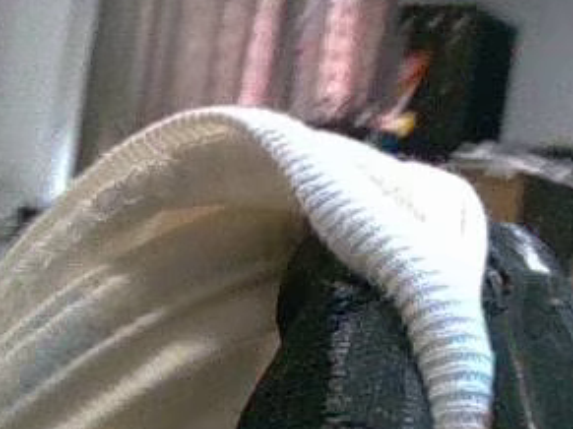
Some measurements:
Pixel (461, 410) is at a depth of 6.3 centimeters.
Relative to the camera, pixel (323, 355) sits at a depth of 6.4 centimeters.
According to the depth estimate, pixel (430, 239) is 7.3 centimeters from the camera.
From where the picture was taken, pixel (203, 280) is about 9.9 centimeters away.
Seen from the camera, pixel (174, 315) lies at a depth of 10.1 centimeters.
